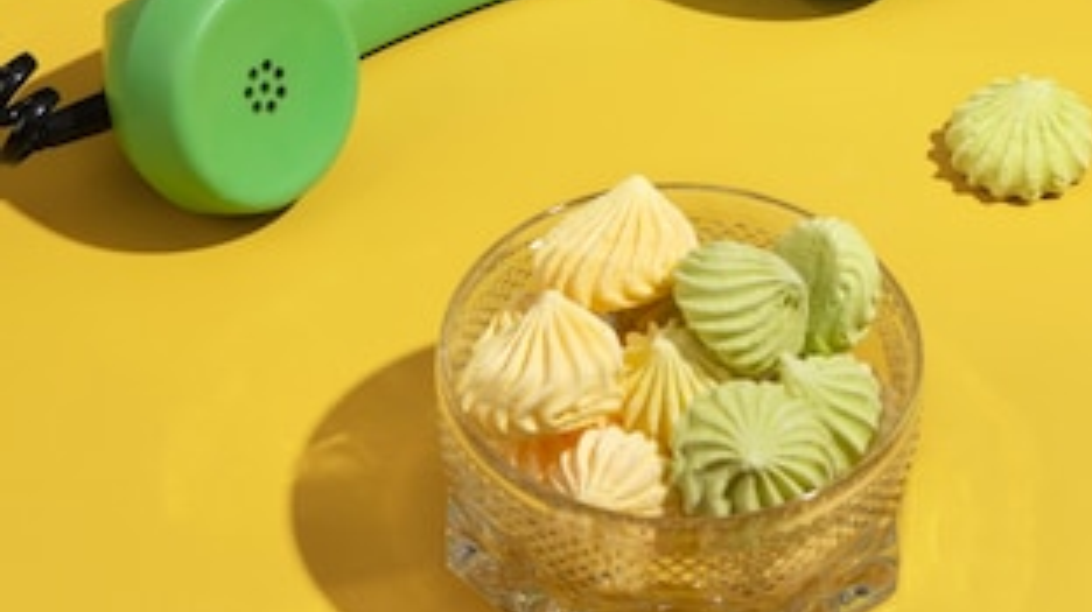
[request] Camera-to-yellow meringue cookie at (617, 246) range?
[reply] 1.050 m
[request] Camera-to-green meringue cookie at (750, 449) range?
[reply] 1.008 m
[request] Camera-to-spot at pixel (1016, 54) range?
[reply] 1.151 m
